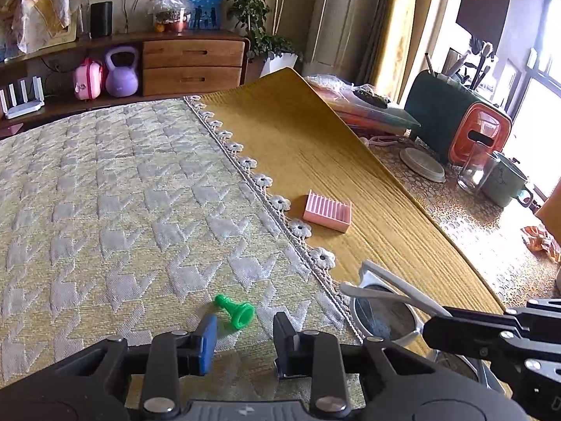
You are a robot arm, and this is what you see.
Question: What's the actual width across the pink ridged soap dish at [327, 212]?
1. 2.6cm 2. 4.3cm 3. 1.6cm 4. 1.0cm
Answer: 2. 4.3cm

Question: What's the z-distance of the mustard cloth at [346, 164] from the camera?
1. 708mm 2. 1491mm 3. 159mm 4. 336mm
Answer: 4. 336mm

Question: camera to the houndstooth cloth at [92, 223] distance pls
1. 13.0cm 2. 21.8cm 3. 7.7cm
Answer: 2. 21.8cm

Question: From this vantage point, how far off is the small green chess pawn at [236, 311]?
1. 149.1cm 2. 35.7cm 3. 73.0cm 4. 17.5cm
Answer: 4. 17.5cm

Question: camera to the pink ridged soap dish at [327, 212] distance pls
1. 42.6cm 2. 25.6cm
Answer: 2. 25.6cm

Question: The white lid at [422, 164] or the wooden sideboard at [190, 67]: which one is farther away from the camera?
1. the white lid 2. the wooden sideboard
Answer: 2. the wooden sideboard

